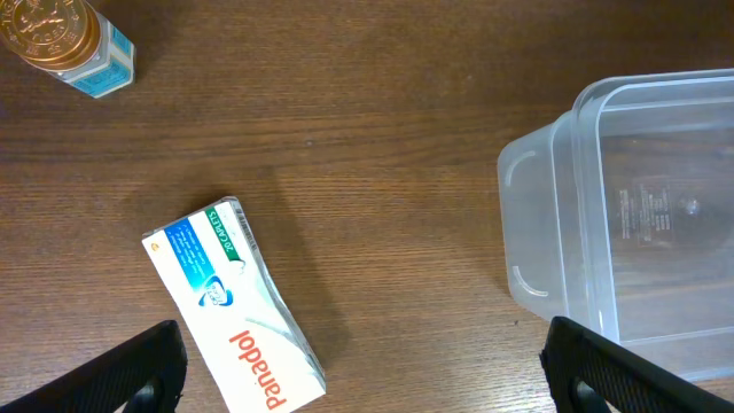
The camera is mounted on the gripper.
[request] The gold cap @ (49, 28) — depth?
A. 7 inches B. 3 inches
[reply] A
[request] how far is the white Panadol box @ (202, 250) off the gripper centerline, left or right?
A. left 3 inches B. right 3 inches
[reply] A
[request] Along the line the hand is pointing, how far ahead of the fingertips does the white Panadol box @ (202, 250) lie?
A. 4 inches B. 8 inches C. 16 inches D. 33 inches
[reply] A
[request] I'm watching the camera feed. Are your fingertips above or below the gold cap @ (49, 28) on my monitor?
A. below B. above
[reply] A
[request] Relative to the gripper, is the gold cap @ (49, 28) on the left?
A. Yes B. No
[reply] A
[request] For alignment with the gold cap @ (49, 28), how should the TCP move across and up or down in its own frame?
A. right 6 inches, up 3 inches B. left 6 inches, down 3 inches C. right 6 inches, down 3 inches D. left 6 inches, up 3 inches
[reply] D
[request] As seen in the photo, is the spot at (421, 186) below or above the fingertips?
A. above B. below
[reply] A
